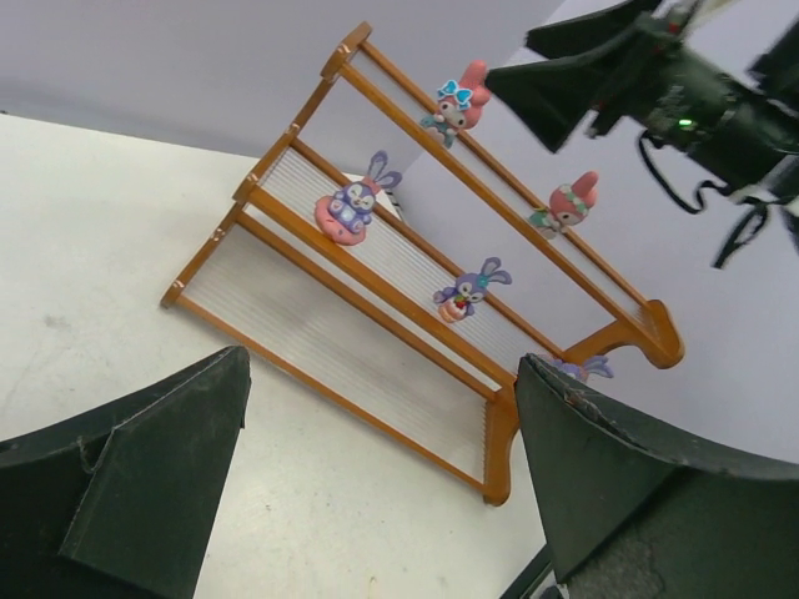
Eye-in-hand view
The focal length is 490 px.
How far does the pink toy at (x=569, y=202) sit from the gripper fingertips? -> 0.399 m.
